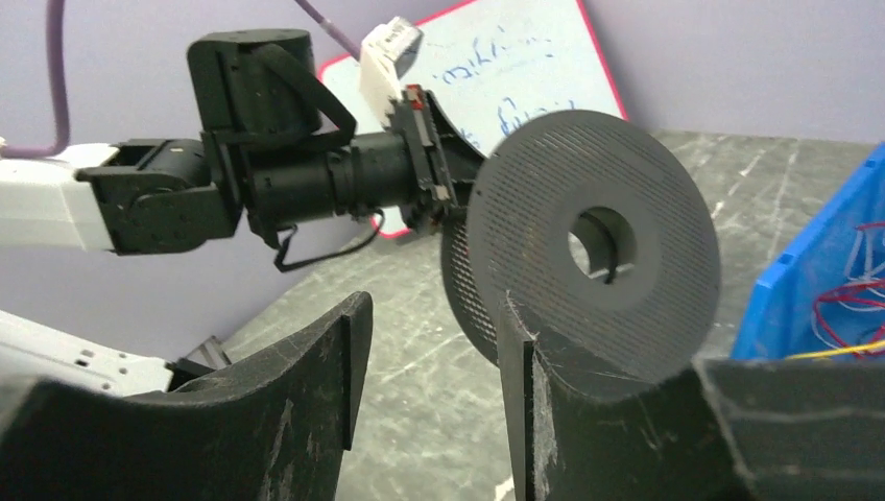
Relative to the gripper, is the dark grey perforated spool at (579, 162) on the left? Nope.
Looking at this photo, what's the depth of the dark grey perforated spool at (579, 162) in cm? About 31.5 cm.
How far is the blue bin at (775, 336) laterally from where the fingertips are in cm? From here, 26.1 cm right.
Need depth of the blue bin from the camera. (Unit: cm) About 35.2 cm from the camera.
